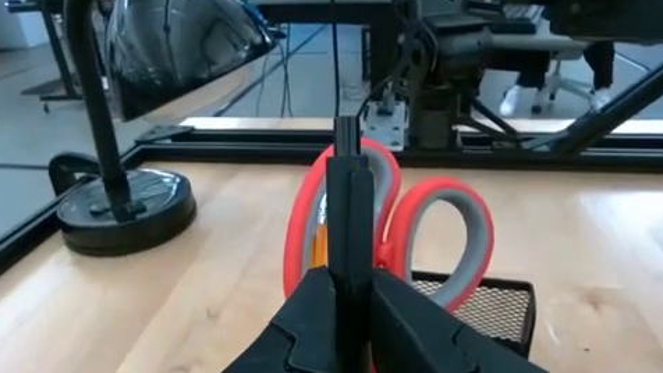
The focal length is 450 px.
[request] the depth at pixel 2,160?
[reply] Around 113.7 inches.
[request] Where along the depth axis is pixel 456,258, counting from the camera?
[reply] Around 14.4 inches.
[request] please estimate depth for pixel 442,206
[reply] Around 17.5 inches.
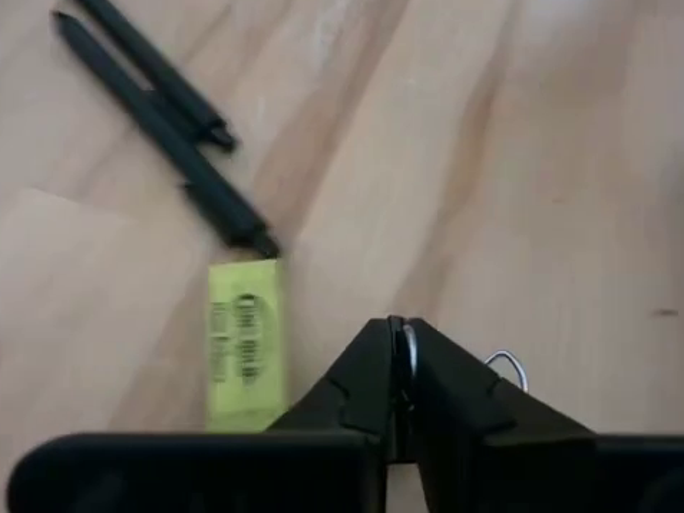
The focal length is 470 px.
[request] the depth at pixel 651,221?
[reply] Around 5.9 inches.
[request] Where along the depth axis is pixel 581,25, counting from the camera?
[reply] Around 7.8 inches.
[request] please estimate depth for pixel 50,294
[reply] Around 5.4 inches.
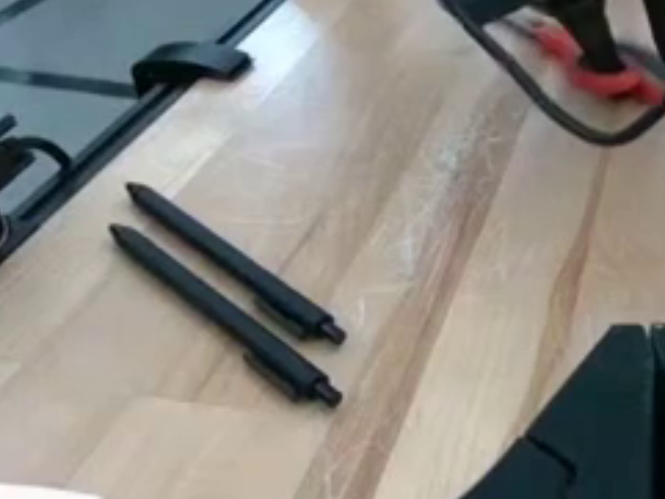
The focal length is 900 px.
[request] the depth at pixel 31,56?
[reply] Around 95.6 inches.
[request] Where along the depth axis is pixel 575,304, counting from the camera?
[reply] Around 13.5 inches.
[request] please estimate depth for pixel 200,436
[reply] Around 12.5 inches.
